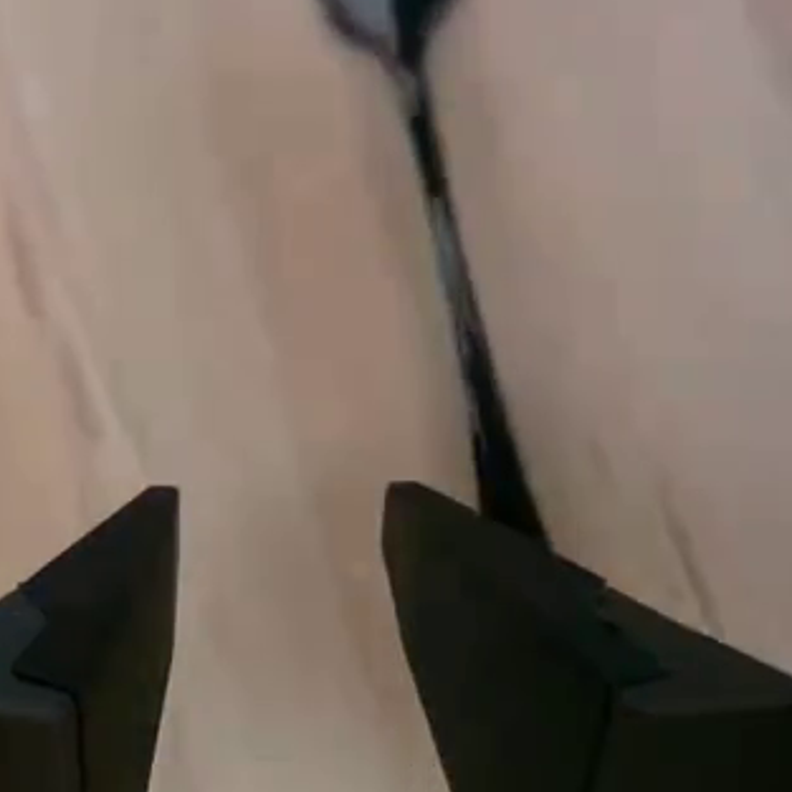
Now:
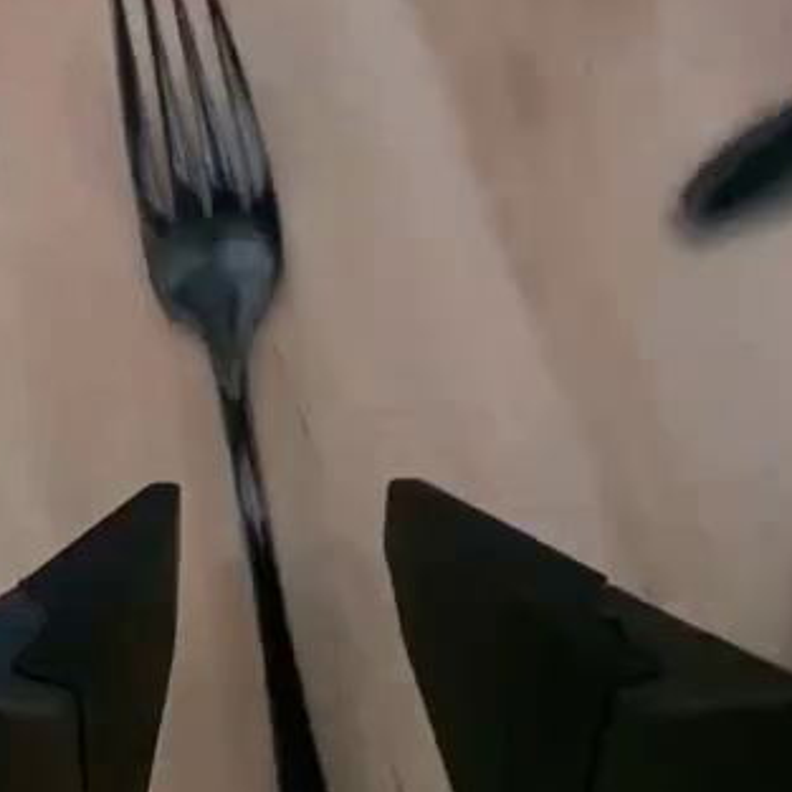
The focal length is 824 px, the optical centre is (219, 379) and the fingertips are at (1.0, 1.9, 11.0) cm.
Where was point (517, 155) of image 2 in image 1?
out of view
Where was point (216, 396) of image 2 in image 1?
[397, 114]
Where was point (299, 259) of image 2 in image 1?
out of view
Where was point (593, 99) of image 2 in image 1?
out of view
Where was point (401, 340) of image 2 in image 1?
[589, 44]
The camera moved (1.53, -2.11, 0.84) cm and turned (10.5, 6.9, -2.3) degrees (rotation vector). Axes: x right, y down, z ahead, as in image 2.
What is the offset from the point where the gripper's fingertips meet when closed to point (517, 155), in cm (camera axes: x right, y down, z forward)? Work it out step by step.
In image 1: out of view, so can't triangulate
Depth ≈ 14.7 cm
Right of the camera = (x − centre x) × depth ÷ focal length = (517 − 219) × 14.7 ÷ 824 = 5.3 cm
Down from the camera = (y − centre y) × depth ÷ focal length = (155 − 379) × 14.7 ÷ 824 = -4.0 cm
From the fingertips = (right, down, depth) − fingertips = (5.3, -4.0, 14.7) − (1.0, 1.9, 11.0) = (4.3, -5.9, 3.7) cm
Would closing now pinch that exact spot? no
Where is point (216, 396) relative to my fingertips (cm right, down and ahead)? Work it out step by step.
In image 1: (397, 114)
Lens distortion: small
With the camera's turn undone = (397, 114) rotated by (-10.5, -6.9, 2.3) degrees = (297, 281)
Disparity in y = 281 − 396 = -115 px
Pixels from centre = 281 − 379 = -98 px
Depth = (focal length × move down − pixels from centre × move ahead) ÷ disparity = (824 × (-2.11) − (-98) × 0.84) ÷ (-115) = (-1738.64 − (-82.32)) ÷ (-115) = -1656.32 ÷ (-115) = 14.4 cm
Right of the camera = (x − centre x) × depth ÷ focal length = (216 − 219) × 14.4 ÷ 824 = -0.1 cm
Down from the camera = (y − centre y) × depth ÷ focal length = (396 − 379) × 14.4 ÷ 824 = 0.3 cm
From the fingertips = (right, down, depth) − fingertips = (-0.1, 0.3, 14.4) − (1.0, 1.9, 11.0) = (-1.1, -1.6, 3.4) cm
Would closing now pinch that exact spot? no
